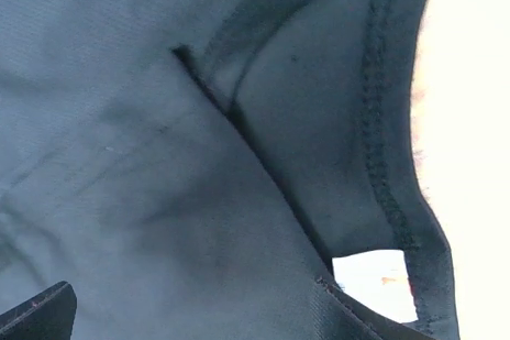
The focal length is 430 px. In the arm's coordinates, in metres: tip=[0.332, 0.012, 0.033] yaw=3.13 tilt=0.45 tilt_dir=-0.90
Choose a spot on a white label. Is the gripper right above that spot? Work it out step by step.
White label: at (372, 275)
Spot straight below the gripper: (206, 260)
Error right in the image ≈ 0.059 m
Error up in the image ≈ 0.004 m
Image right, in the arm's axes = (cos(yaw), sin(yaw)) = (cos(3.13), sin(3.13)) = (-1.000, 0.012)
Image up, in the arm's axes = (-sin(yaw), cos(yaw)) = (-0.012, -1.000)
Move = error right * image right + error up * image up = 0.059 * (-1.000, 0.012) + 0.004 * (-0.012, -1.000) = (-0.059, -0.003) m
Goal = tip + move = (0.332, 0.012) + (-0.059, -0.003) = (0.273, 0.009) m
Distance to move = sqrt((-0.059)^2 + (-0.003)^2) = 0.059 m
Lined up (within 0.02 m)? 0.059 >= 0.02, so no
